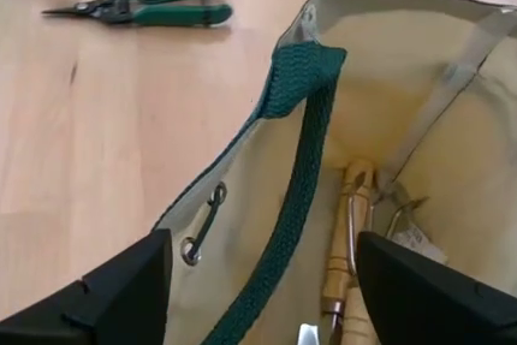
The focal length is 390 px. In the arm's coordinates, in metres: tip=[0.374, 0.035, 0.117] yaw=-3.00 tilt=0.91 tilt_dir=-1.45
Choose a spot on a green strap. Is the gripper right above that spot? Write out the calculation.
Green strap: at (307, 64)
Going straight down, the gripper lands at: (244, 335)
Offset right in the image ≈ 0.013 m
Offset up in the image ≈ 0.056 m
Image right, in the arm's axes = (cos(yaw), sin(yaw)) = (cos(-3.00), sin(-3.00)) = (-0.990, -0.141)
Image up, in the arm's axes = (-sin(yaw), cos(yaw)) = (0.141, -0.990)
Move = offset right · image right + offset up · image up = 0.013 · (-0.990, -0.141) + 0.056 · (0.141, -0.990) = (-0.005, -0.057) m
Target = tip + move = (0.374, 0.035) + (-0.005, -0.057) = (0.369, -0.022) m
Length of the move = √((-0.005)² + (-0.057)²) = 0.057 m
Lined up (within 0.02 m)? 0.057 ≥ 0.02, so no
